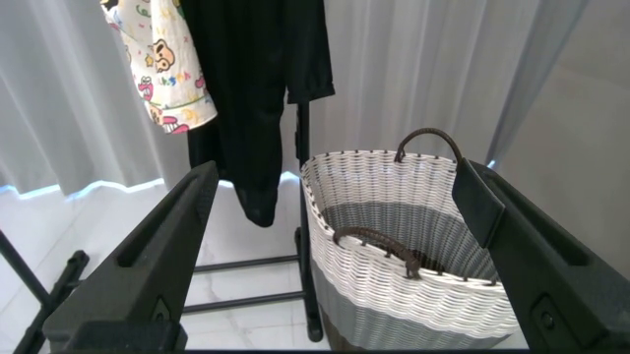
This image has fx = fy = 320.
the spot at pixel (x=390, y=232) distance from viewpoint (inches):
33.3
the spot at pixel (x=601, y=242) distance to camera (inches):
38.7
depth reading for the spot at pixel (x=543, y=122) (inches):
46.2
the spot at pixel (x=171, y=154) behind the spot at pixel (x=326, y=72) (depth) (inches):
34.2
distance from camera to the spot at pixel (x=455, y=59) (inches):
48.4
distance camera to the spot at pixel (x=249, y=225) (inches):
46.7
